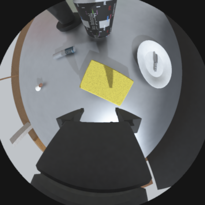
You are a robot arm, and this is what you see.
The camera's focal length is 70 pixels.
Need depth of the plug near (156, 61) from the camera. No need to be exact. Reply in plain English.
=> Looking through the camera, the plug near (156, 61) is about 12 cm away.
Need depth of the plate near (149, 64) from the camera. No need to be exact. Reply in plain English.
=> Looking through the camera, the plate near (149, 64) is about 14 cm away.
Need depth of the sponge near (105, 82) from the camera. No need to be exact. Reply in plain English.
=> Looking through the camera, the sponge near (105, 82) is about 14 cm away.
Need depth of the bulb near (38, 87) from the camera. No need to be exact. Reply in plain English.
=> Looking through the camera, the bulb near (38, 87) is about 15 cm away.
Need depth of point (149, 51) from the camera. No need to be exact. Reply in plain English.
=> Looking through the camera, point (149, 51) is about 12 cm away.
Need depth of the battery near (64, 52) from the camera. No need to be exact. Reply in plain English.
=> Looking through the camera, the battery near (64, 52) is about 12 cm away.
